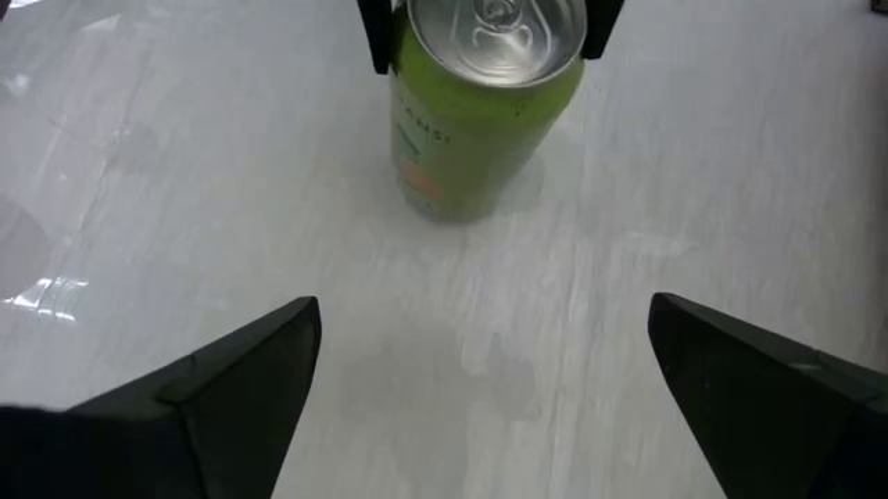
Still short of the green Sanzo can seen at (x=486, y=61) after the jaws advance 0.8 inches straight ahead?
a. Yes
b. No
a

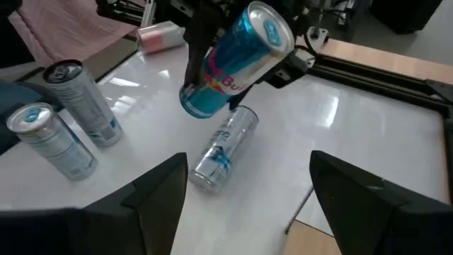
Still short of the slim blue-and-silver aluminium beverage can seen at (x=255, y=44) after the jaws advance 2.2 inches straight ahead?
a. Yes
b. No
a

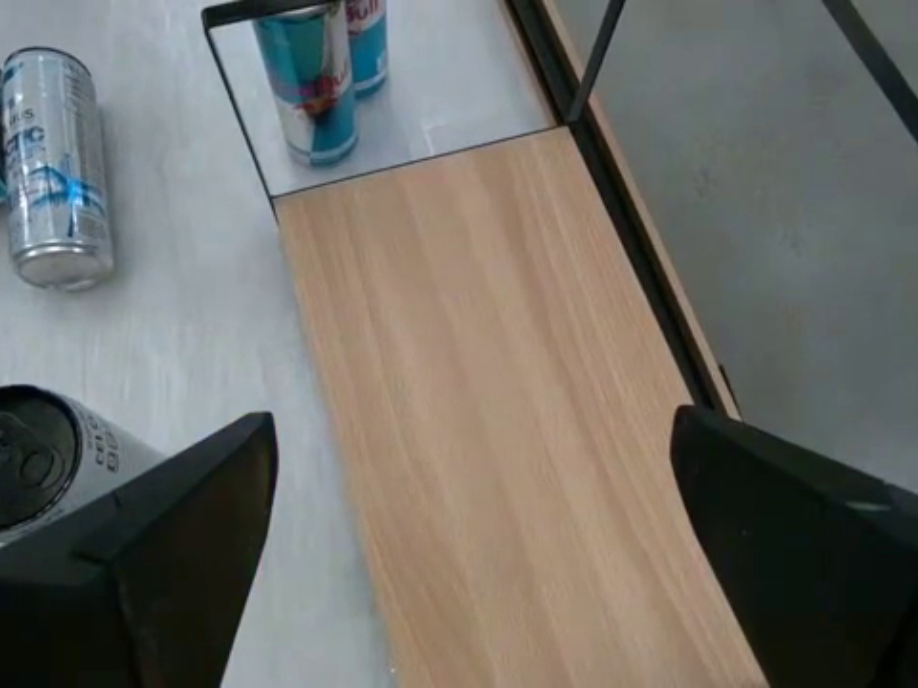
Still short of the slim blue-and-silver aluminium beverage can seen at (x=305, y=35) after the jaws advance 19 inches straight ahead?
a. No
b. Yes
a

